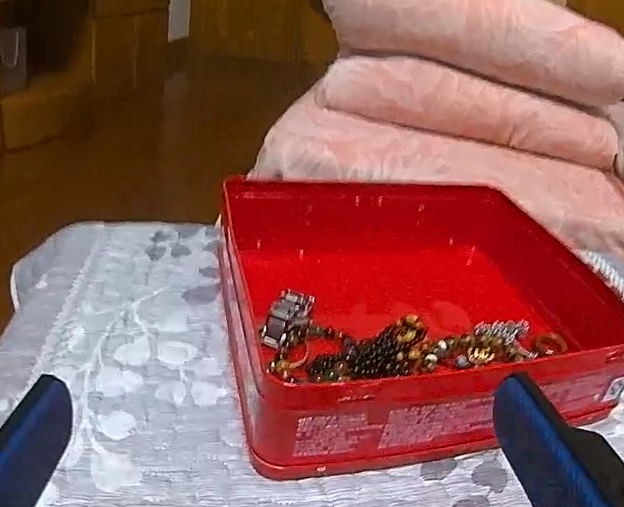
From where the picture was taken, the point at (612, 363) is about 27 centimetres away.
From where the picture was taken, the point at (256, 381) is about 23 centimetres away.
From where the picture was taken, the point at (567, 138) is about 94 centimetres away.
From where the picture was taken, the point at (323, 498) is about 24 centimetres away.
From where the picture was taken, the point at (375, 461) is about 25 centimetres away.
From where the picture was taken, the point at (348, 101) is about 98 centimetres away.
